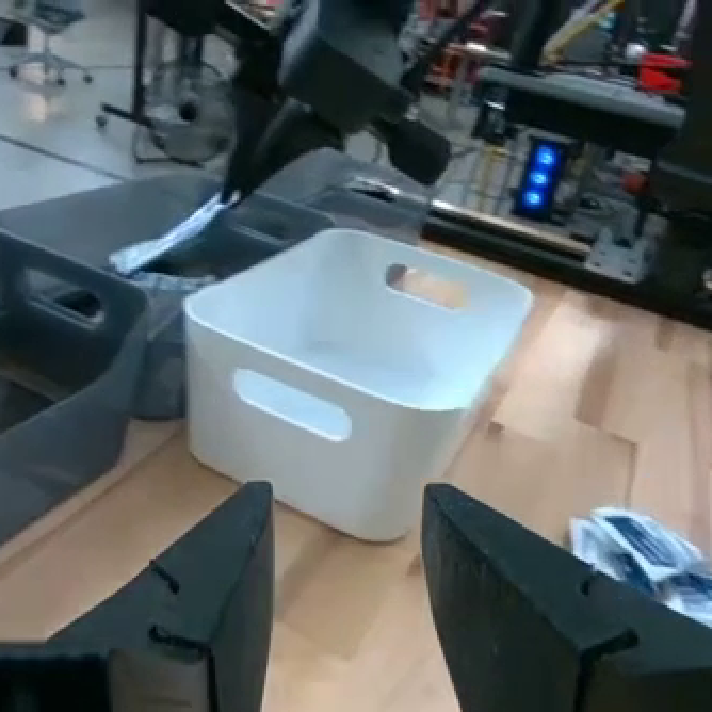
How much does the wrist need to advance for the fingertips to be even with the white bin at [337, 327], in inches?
Projected onto the approach axis, the distance from the fingertips to the white bin comes to 13.8 in.
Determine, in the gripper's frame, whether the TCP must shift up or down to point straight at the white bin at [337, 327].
In the end effector's frame, the vertical direction toward the white bin at [337, 327] is down.
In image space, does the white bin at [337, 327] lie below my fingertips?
No.
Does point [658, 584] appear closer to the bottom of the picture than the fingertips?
Yes.
